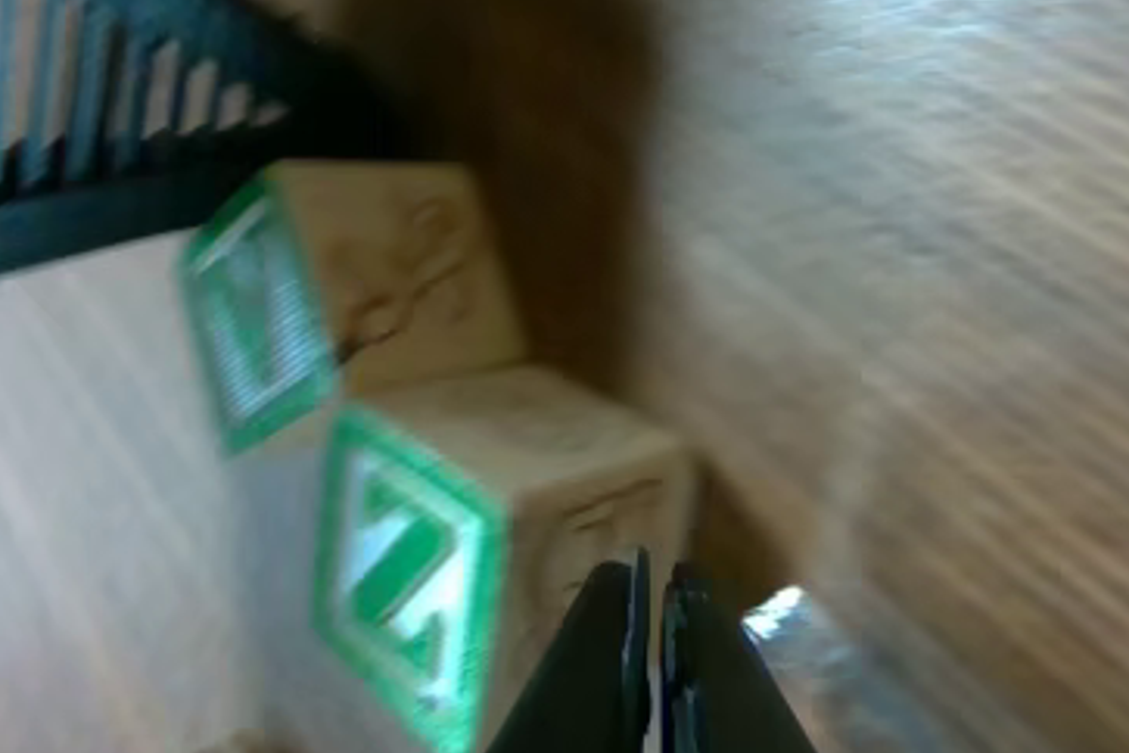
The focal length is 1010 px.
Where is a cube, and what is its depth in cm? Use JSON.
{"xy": [499, 480], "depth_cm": 10.0}
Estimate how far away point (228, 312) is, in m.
0.13
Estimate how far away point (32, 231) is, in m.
0.12
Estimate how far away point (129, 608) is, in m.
0.22
